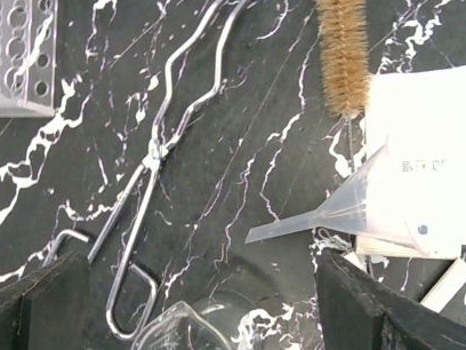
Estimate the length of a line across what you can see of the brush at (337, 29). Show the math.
Actual size ≈ 2.5 cm
Edge pixels: (319, 30), (366, 28)
Size in the image = sqrt((366 - 319)^2 + (30 - 28)^2) = 47 px
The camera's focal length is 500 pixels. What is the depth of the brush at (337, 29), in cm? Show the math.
Depth = focal length * actual size / size in the image = 500 * 2.5 / 47 = 26.6 cm
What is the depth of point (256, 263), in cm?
30.0
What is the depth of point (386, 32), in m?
0.279
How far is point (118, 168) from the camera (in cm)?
32.5
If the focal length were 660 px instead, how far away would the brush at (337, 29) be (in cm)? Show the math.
Depth = focal length * actual size / size in the image = 660 * 2.5 / 47 = 35.1 cm
